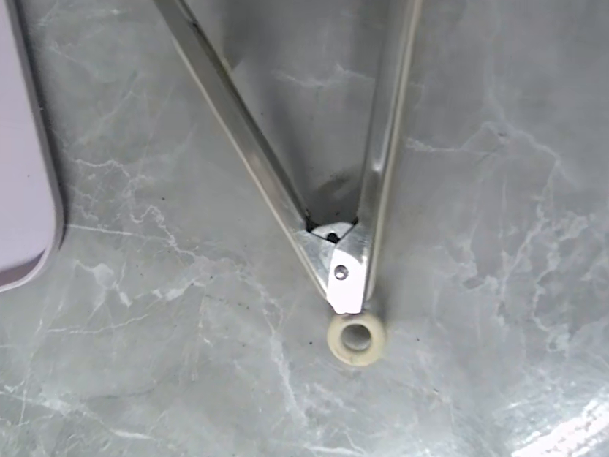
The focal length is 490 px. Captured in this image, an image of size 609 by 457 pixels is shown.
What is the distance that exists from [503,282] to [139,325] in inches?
6.44

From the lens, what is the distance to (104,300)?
0.239m

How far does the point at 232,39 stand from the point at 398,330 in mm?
139

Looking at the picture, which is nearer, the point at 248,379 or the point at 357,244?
the point at 357,244

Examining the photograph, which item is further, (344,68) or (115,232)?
(115,232)

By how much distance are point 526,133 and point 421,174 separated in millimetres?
39

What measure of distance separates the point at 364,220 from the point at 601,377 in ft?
0.343

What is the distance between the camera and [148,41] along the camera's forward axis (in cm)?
23.0

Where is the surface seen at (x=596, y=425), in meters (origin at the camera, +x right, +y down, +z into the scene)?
(0.109, 0.071, 0.199)

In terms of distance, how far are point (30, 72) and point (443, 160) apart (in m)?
0.204

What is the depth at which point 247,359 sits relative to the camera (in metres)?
0.225

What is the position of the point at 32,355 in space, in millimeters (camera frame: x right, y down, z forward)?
(-148, 65, 249)

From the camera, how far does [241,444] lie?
0.743 feet

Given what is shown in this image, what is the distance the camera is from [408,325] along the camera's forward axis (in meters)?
0.211

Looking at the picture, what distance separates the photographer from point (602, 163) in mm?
196

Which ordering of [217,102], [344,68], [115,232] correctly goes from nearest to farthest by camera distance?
1. [217,102]
2. [344,68]
3. [115,232]

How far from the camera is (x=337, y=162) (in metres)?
0.215

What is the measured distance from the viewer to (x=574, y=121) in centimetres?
19.8

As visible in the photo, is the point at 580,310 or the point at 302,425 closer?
the point at 580,310

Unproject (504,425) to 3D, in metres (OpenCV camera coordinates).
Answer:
(0.078, 0.074, 0.205)

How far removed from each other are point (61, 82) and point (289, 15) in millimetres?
120

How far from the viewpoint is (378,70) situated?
0.206 meters

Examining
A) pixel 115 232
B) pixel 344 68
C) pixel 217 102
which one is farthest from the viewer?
pixel 115 232
